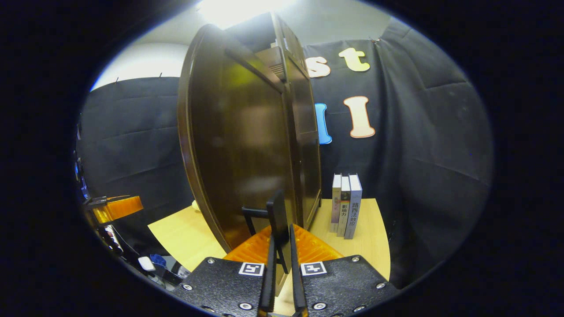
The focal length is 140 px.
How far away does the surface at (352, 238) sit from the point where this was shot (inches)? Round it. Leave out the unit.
16

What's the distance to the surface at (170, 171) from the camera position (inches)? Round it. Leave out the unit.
38

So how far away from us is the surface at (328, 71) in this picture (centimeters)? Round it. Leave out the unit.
77

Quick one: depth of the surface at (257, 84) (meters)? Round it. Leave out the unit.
0.17

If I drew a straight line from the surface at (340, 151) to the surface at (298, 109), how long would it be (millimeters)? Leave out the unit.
637

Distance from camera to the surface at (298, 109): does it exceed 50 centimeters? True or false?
False.

